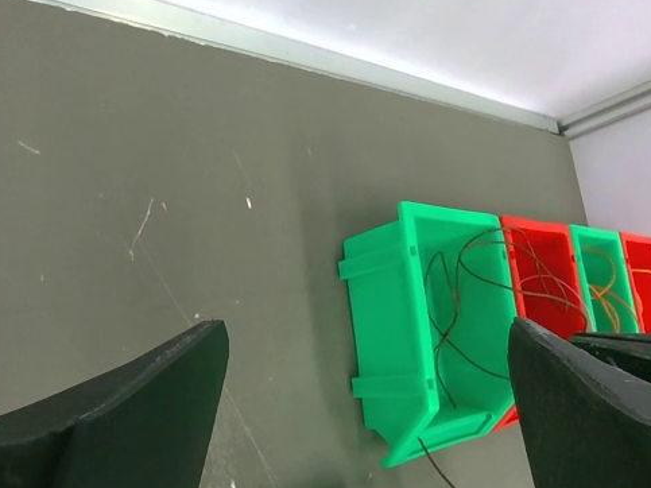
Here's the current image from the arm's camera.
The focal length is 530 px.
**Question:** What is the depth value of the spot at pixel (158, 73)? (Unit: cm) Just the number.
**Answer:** 36.3

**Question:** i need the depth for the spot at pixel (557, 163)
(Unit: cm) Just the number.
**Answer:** 71.1

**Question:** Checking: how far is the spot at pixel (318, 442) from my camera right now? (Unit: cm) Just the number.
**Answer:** 36.6

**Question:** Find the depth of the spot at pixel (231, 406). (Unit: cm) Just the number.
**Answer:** 33.4

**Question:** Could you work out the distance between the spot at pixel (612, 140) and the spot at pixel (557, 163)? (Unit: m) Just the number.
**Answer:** 0.107

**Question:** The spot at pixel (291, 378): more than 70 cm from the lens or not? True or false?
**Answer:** false

